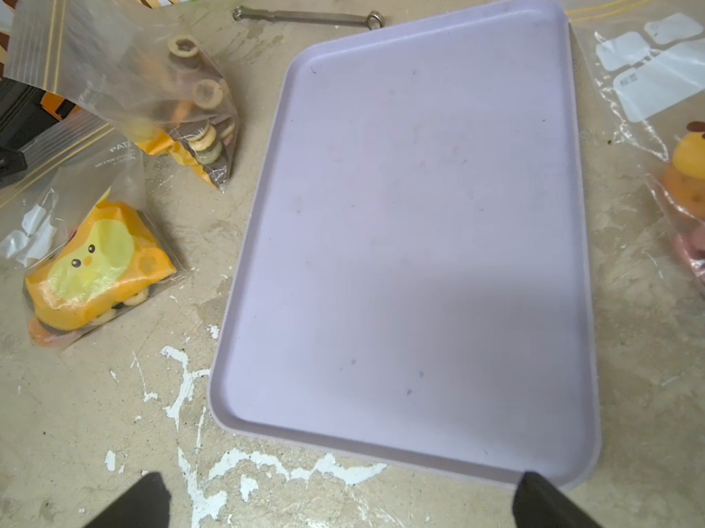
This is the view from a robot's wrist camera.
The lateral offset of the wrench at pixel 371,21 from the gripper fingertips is 0.03 metres right.
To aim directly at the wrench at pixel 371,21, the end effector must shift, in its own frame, up.
